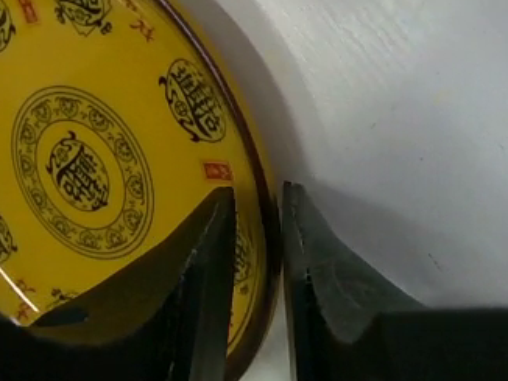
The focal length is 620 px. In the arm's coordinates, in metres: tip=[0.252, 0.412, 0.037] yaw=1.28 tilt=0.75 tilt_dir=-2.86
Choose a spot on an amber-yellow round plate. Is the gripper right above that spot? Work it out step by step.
Amber-yellow round plate: at (50, 111)
Where the gripper would land: (258, 195)
Offset right in the picture ≈ -0.066 m
Offset up in the picture ≈ 0.014 m
Picture right, in the arm's axes = (cos(yaw), sin(yaw)) = (cos(1.28), sin(1.28)) = (0.287, 0.958)
Picture up, in the arm's axes = (-sin(yaw), cos(yaw)) = (-0.958, 0.287)
Move = offset right × picture right + offset up × picture up = -0.066 × (0.287, 0.958) + 0.014 × (-0.958, 0.287) = (-0.032, -0.059) m
Target = tip + move = (0.252, 0.412) + (-0.032, -0.059) = (0.220, 0.353) m
Length of the move = √((-0.032)² + (-0.059)²) = 0.067 m
Lined up (within 0.02 m)? 0.067 ≥ 0.02, so no
